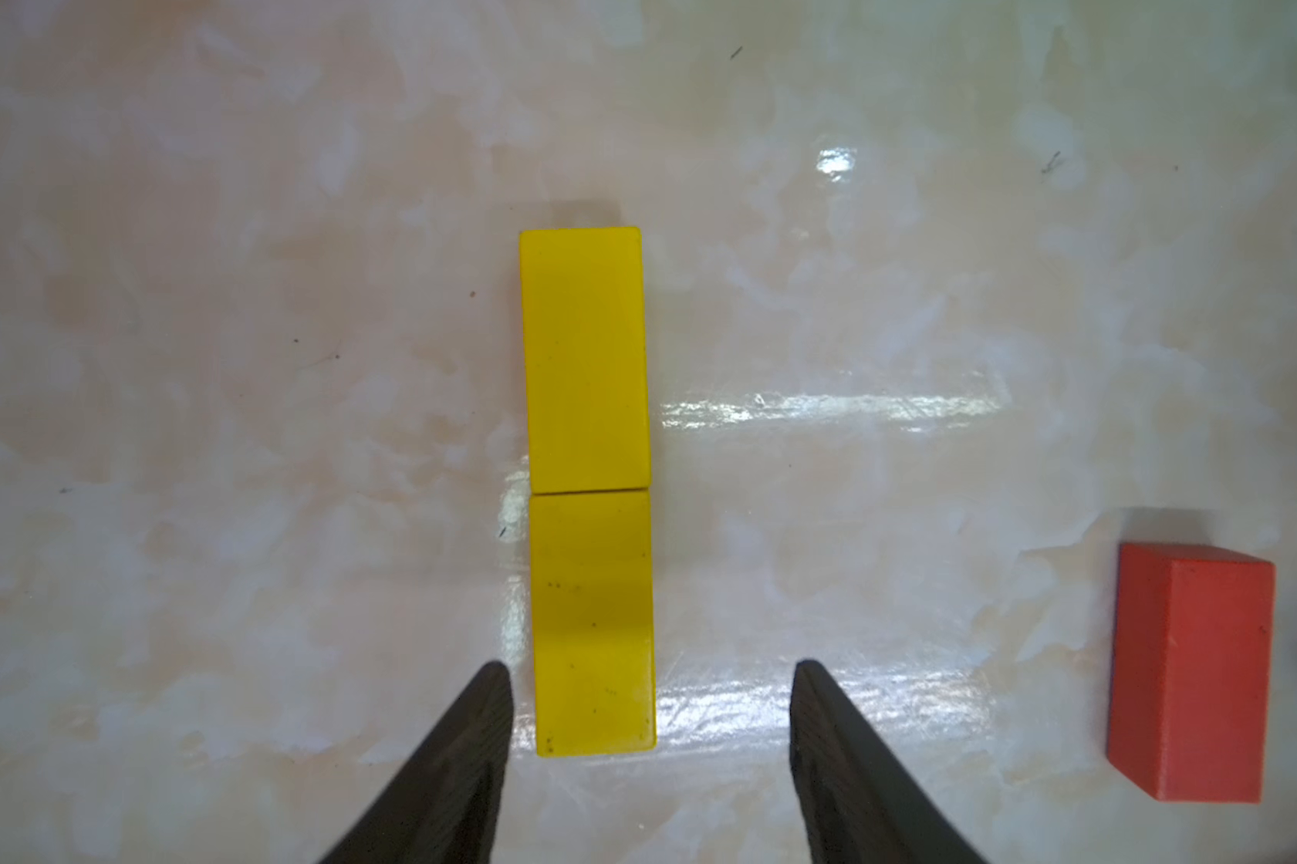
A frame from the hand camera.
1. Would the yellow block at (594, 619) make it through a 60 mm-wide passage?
yes
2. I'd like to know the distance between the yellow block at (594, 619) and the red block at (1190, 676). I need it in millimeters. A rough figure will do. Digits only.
154
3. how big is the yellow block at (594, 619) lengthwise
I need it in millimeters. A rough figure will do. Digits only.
60
